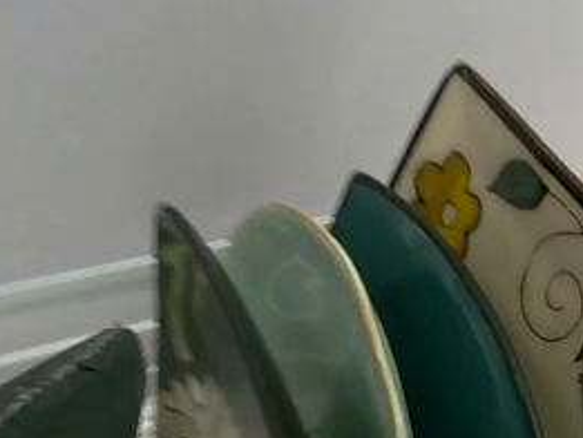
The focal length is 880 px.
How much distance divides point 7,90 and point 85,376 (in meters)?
0.259

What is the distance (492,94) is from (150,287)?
7.87 inches

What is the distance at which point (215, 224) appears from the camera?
0.450m

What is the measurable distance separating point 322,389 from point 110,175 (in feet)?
0.518

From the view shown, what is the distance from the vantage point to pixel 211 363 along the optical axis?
313 mm

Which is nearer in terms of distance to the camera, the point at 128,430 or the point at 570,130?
the point at 128,430

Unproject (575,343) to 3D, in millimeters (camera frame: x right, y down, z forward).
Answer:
(107, 47, 320)

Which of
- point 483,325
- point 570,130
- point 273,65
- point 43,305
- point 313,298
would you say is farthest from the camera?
point 570,130

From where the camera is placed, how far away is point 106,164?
402 millimetres

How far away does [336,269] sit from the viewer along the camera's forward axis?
0.308 meters

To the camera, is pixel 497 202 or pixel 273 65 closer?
pixel 497 202

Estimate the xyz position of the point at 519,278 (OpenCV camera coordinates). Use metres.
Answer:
(0.093, 0.024, 0.349)

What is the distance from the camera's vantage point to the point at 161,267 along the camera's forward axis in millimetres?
353

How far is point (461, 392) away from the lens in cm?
30.1

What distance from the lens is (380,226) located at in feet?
1.165

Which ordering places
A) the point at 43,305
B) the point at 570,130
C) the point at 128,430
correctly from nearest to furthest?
the point at 128,430
the point at 43,305
the point at 570,130

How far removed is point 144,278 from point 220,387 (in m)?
0.154

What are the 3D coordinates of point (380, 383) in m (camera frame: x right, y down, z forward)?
(0.029, 0.053, 0.280)

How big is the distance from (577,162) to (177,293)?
28.1 cm

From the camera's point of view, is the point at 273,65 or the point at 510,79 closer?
the point at 273,65

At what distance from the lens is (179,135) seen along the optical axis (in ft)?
1.329

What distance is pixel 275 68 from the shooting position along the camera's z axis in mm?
398

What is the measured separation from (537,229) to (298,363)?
0.353 feet
